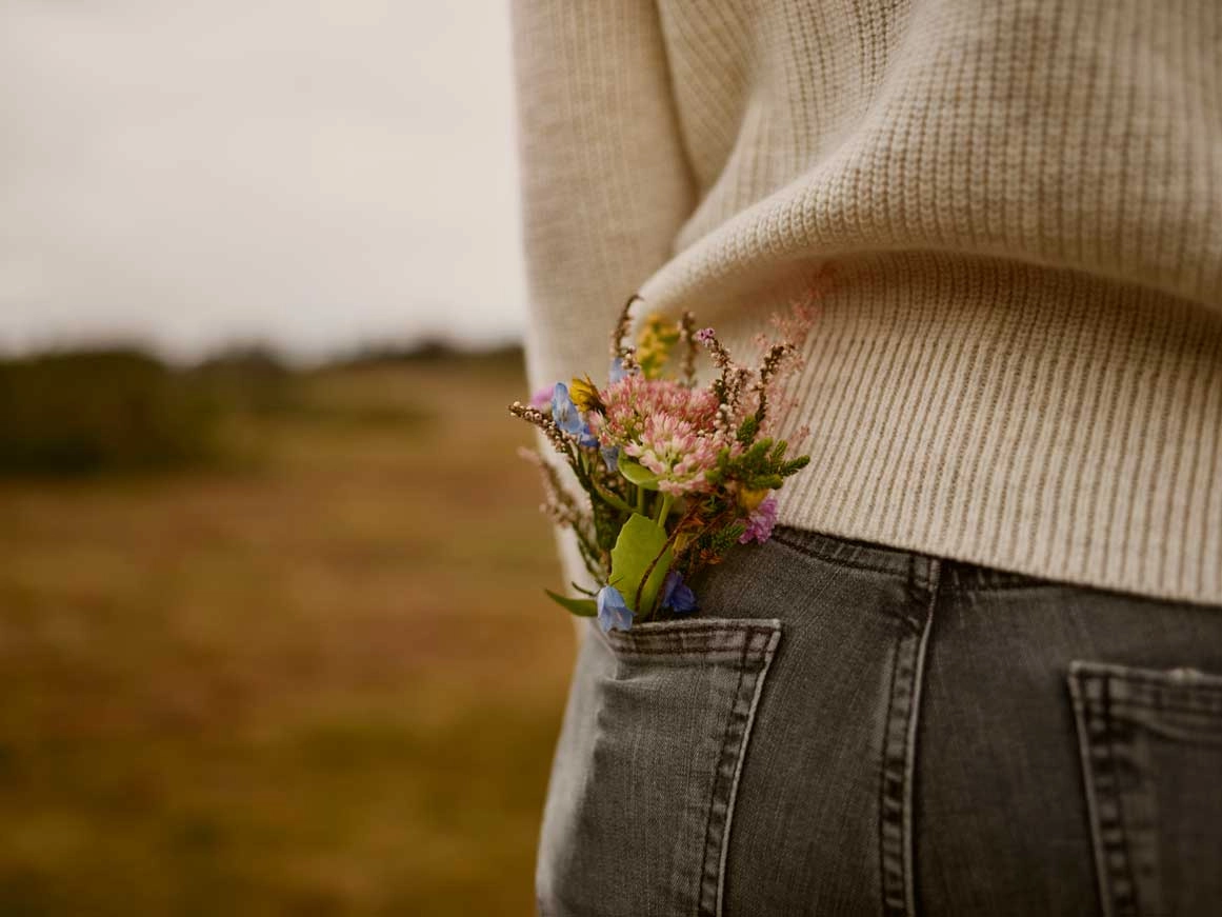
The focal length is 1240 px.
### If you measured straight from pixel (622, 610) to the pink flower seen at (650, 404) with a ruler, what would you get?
8.4 cm

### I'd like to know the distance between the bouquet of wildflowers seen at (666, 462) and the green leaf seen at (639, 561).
4.5 cm

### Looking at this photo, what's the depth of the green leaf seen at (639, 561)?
50.2 cm

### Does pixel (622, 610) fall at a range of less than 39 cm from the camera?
no

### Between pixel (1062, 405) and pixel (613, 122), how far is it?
27.1 cm

